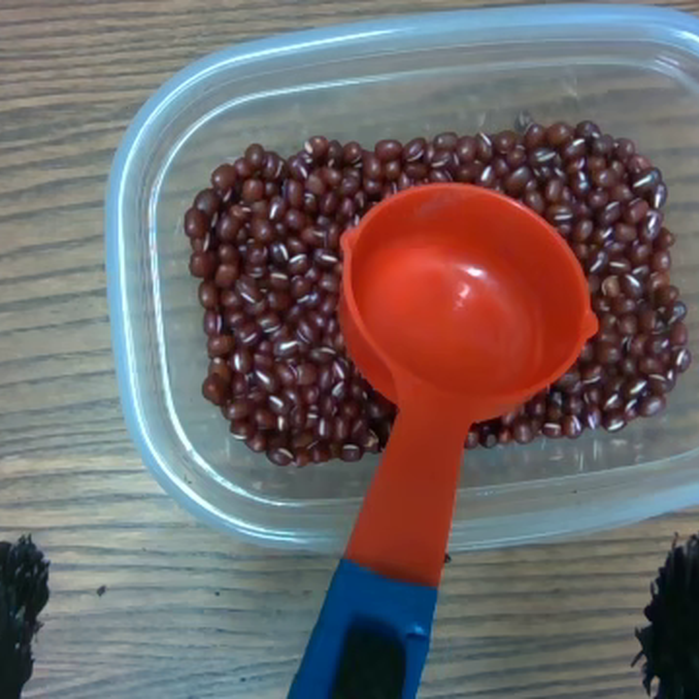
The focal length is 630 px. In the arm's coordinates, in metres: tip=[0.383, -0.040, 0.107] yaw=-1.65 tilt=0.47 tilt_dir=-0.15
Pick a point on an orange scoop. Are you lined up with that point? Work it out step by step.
Orange scoop: at (468, 321)
Going straight down, the gripper lands at: (347, 523)
Offset right in the image ≈ 0.034 m
Offset up in the image ≈ 0.046 m
Image right, in the arm's axes = (cos(yaw), sin(yaw)) = (cos(-1.65), sin(-1.65)) = (-0.079, -0.997)
Image up, in the arm's axes = (-sin(yaw), cos(yaw)) = (0.997, -0.079)
Move = offset right × image right + offset up × image up = 0.034 × (-0.079, -0.997) + 0.046 × (0.997, -0.079) = (0.043, -0.038) m
New position = tip + move = (0.383, -0.040) + (0.043, -0.038) = (0.426, -0.078) m
Distance to move = √(0.043² + (-0.038)²) = 0.057 m
Lined up (within 0.02 m)? 0.057 ≥ 0.02, so no
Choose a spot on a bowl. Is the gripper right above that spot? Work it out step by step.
Bowl: at (637, 68)
Going straight down, the gripper lands at: (347, 523)
Offset right in the image ≈ 0.069 m
Offset up in the image ≈ 0.105 m
Image right, in the arm's axes = (cos(yaw), sin(yaw)) = (cos(-1.65), sin(-1.65)) = (-0.079, -0.997)
Image up, in the arm's axes = (-sin(yaw), cos(yaw)) = (0.997, -0.079)
Move = offset right × image right + offset up × image up = 0.069 × (-0.079, -0.997) + 0.105 × (0.997, -0.079) = (0.099, -0.077) m
New position = tip + move = (0.383, -0.040) + (0.099, -0.077) = (0.482, -0.117) m
Distance to move = √(0.099² + (-0.077)²) = 0.125 m
Lined up (within 0.02 m)? 0.125 ≥ 0.02, so no
